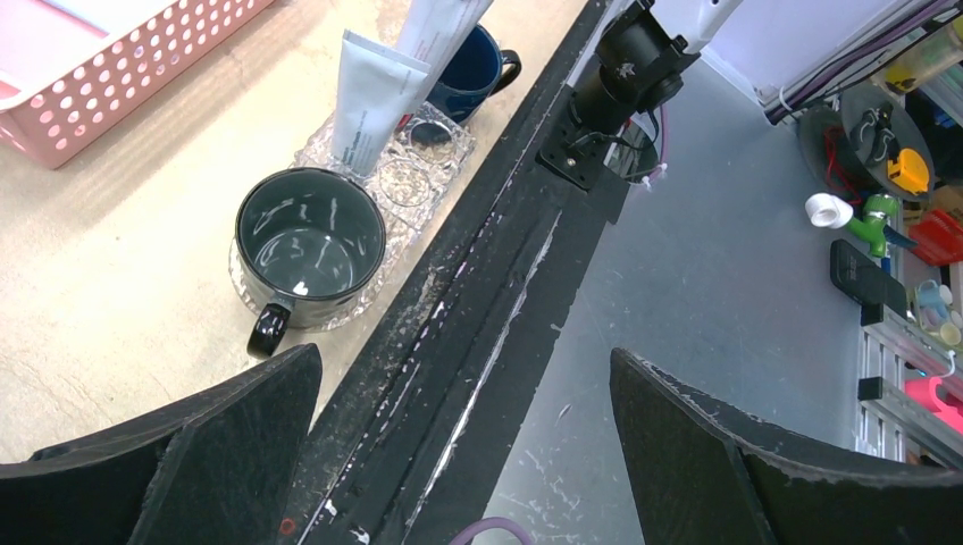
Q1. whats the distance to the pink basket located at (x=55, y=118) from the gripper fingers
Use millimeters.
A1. Looks like 329 mm.

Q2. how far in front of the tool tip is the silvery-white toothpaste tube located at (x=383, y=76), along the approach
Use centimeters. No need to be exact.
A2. Around 19 cm forward.

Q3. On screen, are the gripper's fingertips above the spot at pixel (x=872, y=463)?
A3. Yes.

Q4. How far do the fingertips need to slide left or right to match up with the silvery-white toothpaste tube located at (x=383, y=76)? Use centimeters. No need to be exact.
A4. For the silvery-white toothpaste tube located at (x=383, y=76): 5 cm left.

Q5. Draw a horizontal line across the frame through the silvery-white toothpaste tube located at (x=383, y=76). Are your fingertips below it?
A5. Yes.

